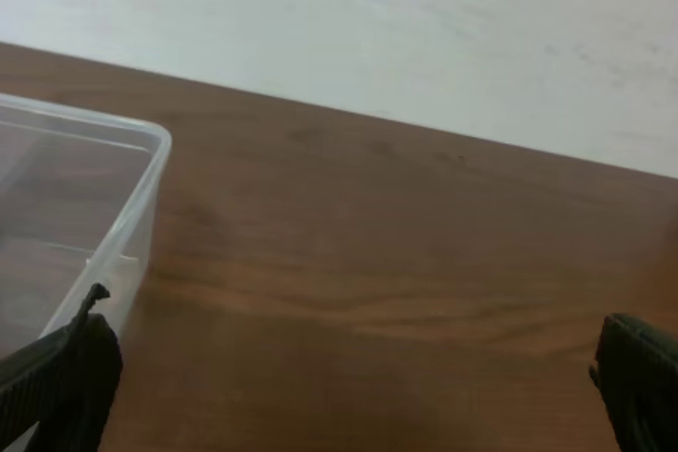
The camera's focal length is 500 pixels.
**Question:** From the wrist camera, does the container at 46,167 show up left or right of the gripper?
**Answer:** left

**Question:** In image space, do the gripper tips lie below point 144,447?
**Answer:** no

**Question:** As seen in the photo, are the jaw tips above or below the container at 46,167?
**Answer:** below

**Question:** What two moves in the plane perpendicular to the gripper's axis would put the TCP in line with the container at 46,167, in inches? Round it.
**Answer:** left by 7, down by 2

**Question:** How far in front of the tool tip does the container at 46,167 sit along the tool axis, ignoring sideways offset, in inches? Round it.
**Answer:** 8

